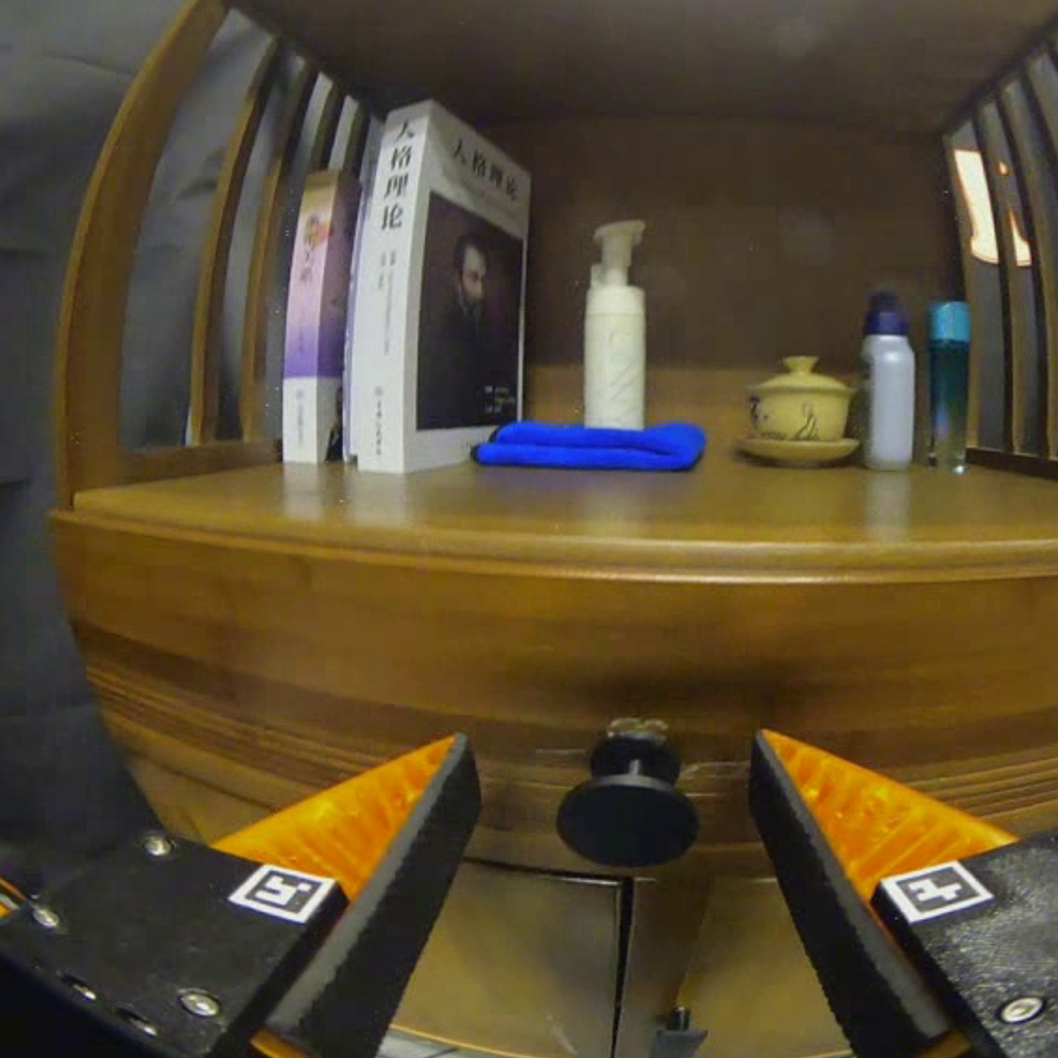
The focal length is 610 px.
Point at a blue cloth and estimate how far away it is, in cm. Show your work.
Position in the image: (532, 444)
Edges: (478, 446), (703, 446)
Size in the image = 703 − 478 = 225 px
True size ≈ 14.3 cm
Distance from the camera = focal length × true size / size in the image = 610 × 14.3 / 225 = 38.8 cm
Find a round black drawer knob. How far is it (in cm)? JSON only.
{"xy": [624, 822], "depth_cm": 13.0}
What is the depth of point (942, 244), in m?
0.479
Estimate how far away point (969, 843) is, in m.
0.078
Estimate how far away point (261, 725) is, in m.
0.190
